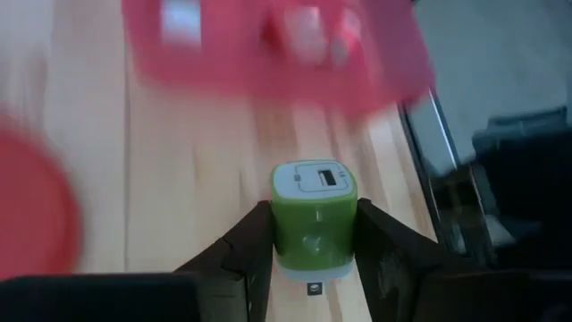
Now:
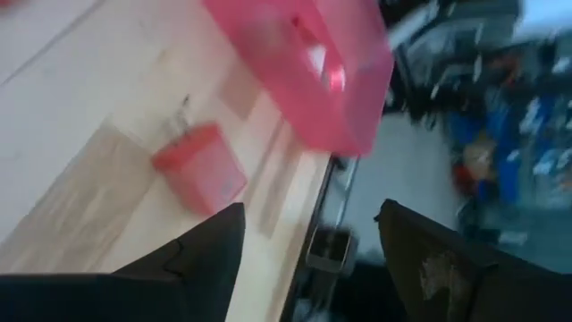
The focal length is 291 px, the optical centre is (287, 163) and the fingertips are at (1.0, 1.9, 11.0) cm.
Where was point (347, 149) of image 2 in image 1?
[410, 94]
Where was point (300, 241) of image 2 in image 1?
[425, 212]
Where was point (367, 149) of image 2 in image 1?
[431, 78]
